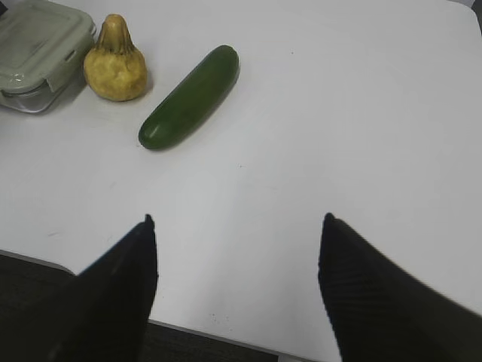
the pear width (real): 6.5 centimeters
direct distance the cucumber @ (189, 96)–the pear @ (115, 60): 8.6 centimeters
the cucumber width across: 4.9 centimeters
